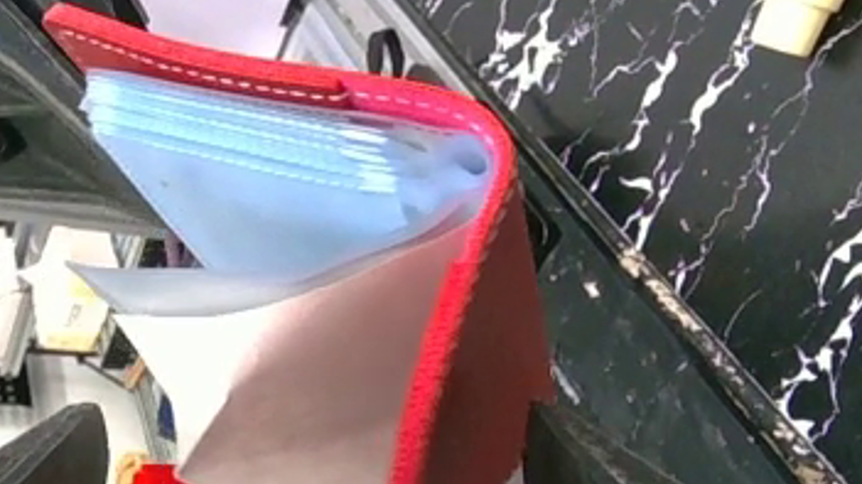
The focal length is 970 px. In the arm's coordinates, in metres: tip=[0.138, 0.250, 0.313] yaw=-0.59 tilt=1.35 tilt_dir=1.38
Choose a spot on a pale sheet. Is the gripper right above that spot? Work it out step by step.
Pale sheet: pixel (276, 399)
Going straight down, the gripper lands: right of the image
Offset right in the image ≈ 0.015 m (measured parallel to the ground, though from here the point appears left of the landing spot)
Offset up in the image ≈ 0.001 m
Image right, in the arm's axes = (cos(yaw), sin(yaw)) = (cos(-0.59), sin(-0.59)) = (0.831, -0.556)
Image up, in the arm's axes = (-sin(yaw), cos(yaw)) = (0.556, 0.831)
Move = offset right · image right + offset up · image up = 0.015 · (0.831, -0.556) + 0.001 · (0.556, 0.831) = (0.013, -0.008) m
New position = tip + move = (0.138, 0.250) + (0.013, -0.008) = (0.151, 0.242) m
Distance to move = √(0.013² + (-0.008)²) = 0.015 m
Lined up (within 0.02 m)? 0.015 < 0.02, so yes
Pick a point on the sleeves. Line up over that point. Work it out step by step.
Sleeves: pixel (276, 138)
Going straight down, the gripper lands: right of the image
Offset right in the image ≈ 0.018 m (measured parallel to the ground, though from here the point appears left of the landing spot)
Offset up in the image ≈ 0.037 m
Image right, in the arm's axes = (cos(yaw), sin(yaw)) = (cos(-0.59), sin(-0.59)) = (0.831, -0.556)
Image up, in the arm's axes = (-sin(yaw), cos(yaw)) = (0.556, 0.831)
Move = offset right · image right + offset up · image up = 0.018 · (0.831, -0.556) + 0.037 · (0.556, 0.831) = (0.036, 0.021) m
New position = tip + move = (0.138, 0.250) + (0.036, 0.021) = (0.174, 0.271) m
Distance to move = √(0.036² + 0.021²) = 0.042 m
Lined up already (within 0.02 m)? 0.042 ≥ 0.02, so no
